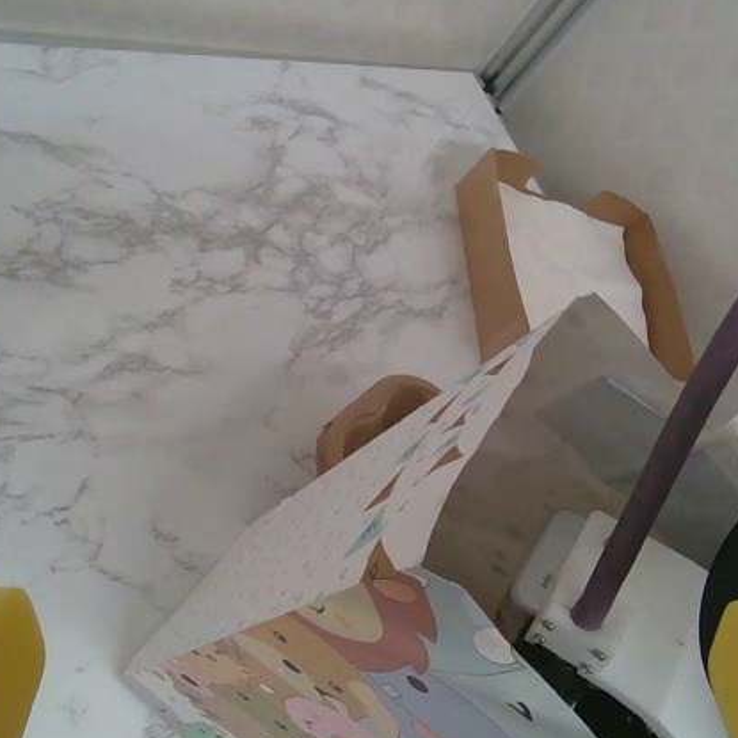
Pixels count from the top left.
- Along the tool's pointing axis, how far past the tip is the bag at column 392, row 667?
(1) 5.1 centimeters
(2) 2.9 centimeters
- (1) 5.1 centimeters
- The bag at column 392, row 667: how far above or below the gripper axis, as the wrist camera sees it?
(1) up 6.6 centimeters
(2) down 6.6 centimeters
- (2) down 6.6 centimeters
- Give me the side offset to the bag at column 392, row 667, measured from the fingertips. [centimetres]
- Right 0.3 centimeters.
